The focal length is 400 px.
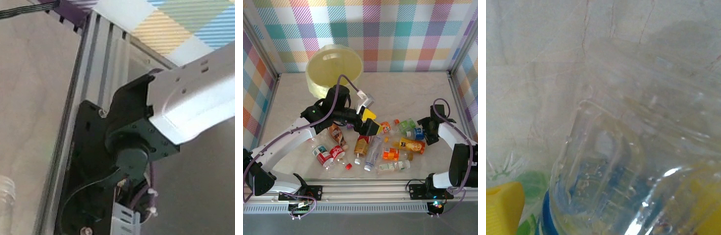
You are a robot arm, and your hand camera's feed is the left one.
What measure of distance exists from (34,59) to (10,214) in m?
0.249

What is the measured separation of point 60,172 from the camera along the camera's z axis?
0.494m

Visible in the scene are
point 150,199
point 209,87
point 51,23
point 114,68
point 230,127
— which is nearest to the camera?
point 209,87

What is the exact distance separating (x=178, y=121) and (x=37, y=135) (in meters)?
0.183

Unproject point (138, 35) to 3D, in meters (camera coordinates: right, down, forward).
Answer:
(0.039, -0.155, 0.756)

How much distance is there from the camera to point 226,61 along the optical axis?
15.16 inches

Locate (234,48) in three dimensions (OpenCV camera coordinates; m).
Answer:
(0.107, -0.065, 0.388)

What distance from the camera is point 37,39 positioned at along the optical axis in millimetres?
582

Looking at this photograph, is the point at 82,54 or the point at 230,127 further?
the point at 230,127

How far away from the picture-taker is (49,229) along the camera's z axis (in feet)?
1.476

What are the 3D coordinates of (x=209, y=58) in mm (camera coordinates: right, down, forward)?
(88, -58, 404)

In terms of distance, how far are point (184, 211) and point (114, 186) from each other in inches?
5.36

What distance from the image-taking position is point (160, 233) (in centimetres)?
56.0

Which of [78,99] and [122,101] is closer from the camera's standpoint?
[122,101]

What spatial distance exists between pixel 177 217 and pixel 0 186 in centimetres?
29.9

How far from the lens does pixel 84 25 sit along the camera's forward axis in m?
0.695

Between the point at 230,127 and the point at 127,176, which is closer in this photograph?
the point at 127,176

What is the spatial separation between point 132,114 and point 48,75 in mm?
189

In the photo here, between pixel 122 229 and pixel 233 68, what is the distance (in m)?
0.254

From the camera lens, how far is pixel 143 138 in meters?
0.424

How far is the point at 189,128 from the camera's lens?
41.3 centimetres

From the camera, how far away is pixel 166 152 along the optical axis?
43.1cm

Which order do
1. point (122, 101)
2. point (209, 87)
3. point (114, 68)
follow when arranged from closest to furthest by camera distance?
point (209, 87)
point (122, 101)
point (114, 68)
